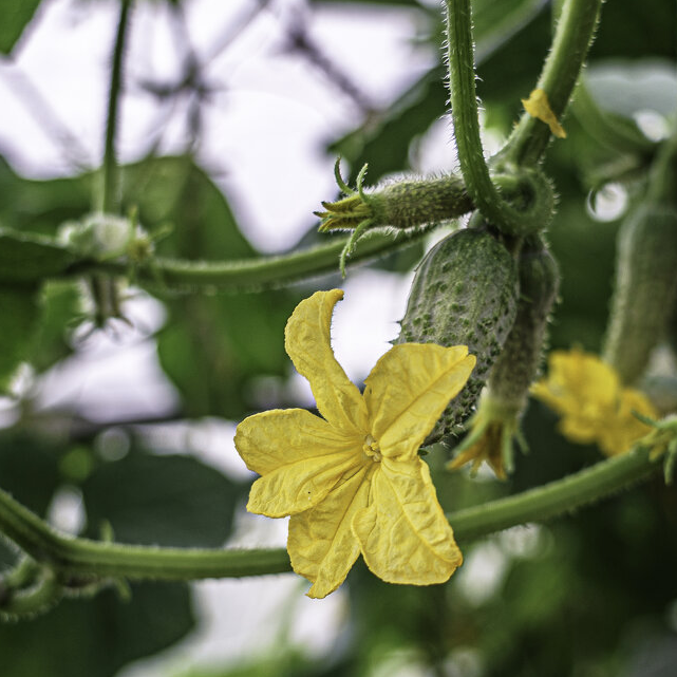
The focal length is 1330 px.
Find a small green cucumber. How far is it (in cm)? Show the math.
Pixel: (463, 309)
Endpoints: (450, 431), (472, 228)
Apparent size = √((472 − 450)² + (431 − 228)²) = 204 px
True size ≈ 3.1 cm
Distance from the camera = focal length × true size ÷ apparent size = 1330 × 3.1 ÷ 204 = 20.2 cm
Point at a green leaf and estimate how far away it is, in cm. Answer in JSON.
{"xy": [53, 662], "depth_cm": 35.5}
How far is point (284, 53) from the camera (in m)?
0.448
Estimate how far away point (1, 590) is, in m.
0.226
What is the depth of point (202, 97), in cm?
44.0
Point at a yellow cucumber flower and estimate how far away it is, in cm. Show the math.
Pixel: (356, 459)
Endpoints: (340, 290), (378, 577)
Apparent size = √((378 − 340)² + (577 − 290)²) = 290 px
True size ≈ 4.1 cm
Distance from the camera = focal length × true size ÷ apparent size = 1330 × 4.1 ÷ 290 = 18.8 cm
